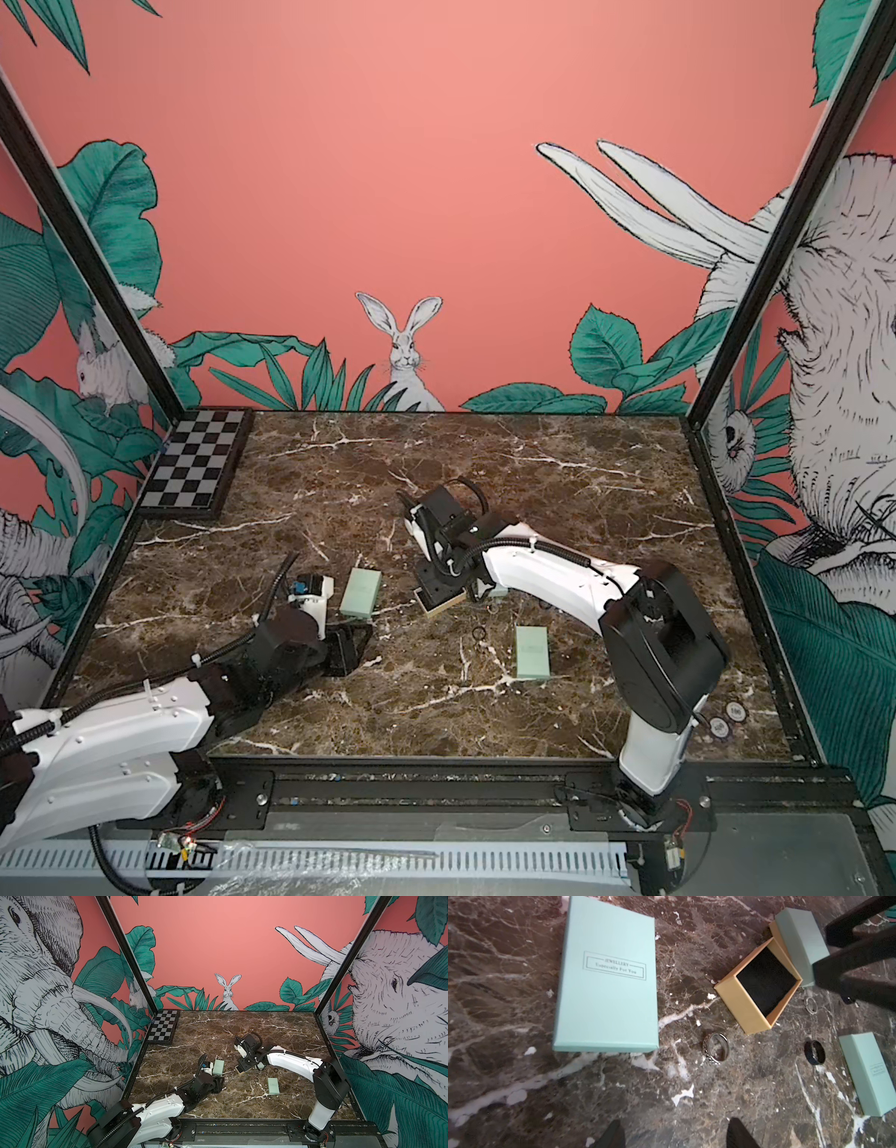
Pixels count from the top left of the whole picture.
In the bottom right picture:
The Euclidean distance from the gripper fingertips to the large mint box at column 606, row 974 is 7.8cm.
